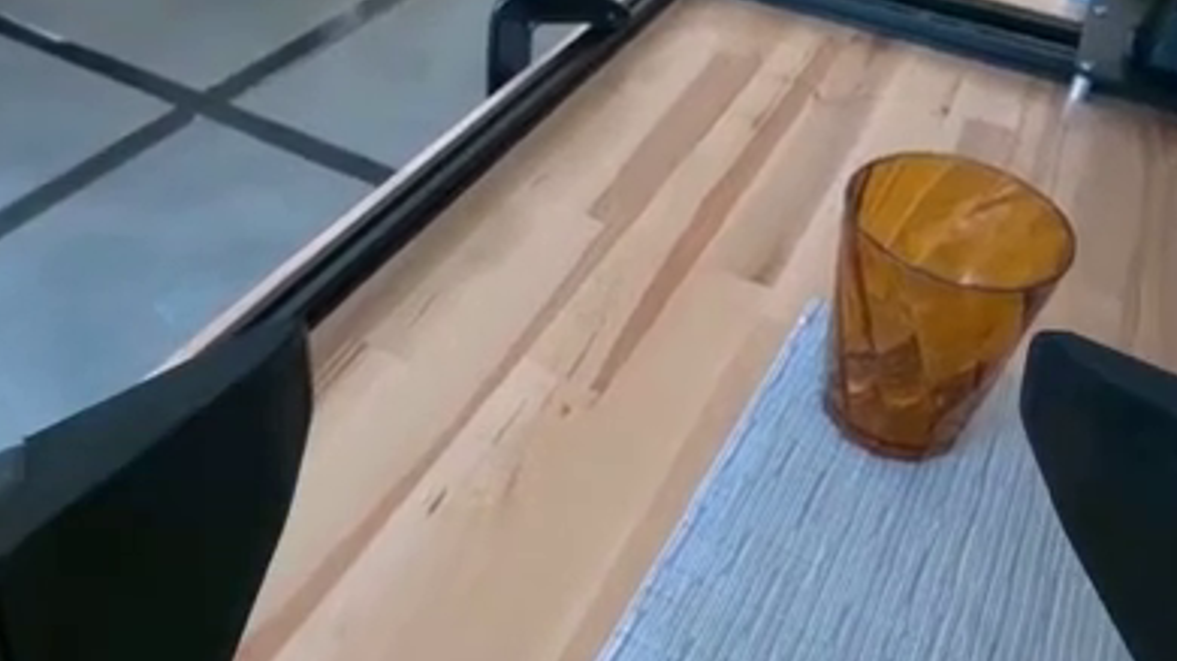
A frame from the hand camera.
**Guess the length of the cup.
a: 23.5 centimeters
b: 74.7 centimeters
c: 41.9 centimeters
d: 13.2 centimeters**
d

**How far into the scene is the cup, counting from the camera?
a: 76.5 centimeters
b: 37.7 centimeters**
b

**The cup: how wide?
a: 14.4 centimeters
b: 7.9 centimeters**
b

